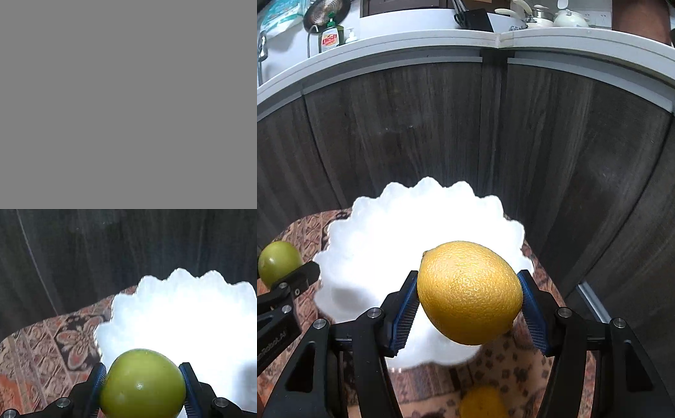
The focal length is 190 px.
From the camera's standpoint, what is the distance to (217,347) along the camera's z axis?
0.262 m

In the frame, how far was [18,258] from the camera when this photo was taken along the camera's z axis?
0.314 meters

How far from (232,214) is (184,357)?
34.9 centimetres

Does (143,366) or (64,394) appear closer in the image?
(143,366)

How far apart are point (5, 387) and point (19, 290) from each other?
205 millimetres

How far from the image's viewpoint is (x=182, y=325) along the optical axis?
11.61 inches

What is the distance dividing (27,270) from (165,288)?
275 millimetres

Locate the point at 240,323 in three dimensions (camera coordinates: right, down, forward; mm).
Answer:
(181, 16, 267)

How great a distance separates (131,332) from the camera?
27.0 centimetres

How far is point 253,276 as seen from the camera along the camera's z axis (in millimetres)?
365

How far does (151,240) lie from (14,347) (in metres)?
0.380

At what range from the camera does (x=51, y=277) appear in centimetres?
37.8

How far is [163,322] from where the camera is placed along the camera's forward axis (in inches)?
11.62

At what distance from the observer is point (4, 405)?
22.3cm

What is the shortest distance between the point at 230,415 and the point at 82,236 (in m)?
0.377

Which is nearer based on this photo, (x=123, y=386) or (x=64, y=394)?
(x=123, y=386)

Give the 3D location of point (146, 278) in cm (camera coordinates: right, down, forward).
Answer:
(2.8, -5.6, 29.3)

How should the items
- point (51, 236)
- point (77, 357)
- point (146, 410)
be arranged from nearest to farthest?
1. point (146, 410)
2. point (77, 357)
3. point (51, 236)

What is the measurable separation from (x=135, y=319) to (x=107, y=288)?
0.209 meters

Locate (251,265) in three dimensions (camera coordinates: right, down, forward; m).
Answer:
(0.284, -0.116, 0.361)

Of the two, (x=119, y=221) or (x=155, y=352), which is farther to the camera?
(x=119, y=221)

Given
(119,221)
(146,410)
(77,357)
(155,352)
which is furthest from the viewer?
(119,221)

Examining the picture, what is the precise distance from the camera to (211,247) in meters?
0.467
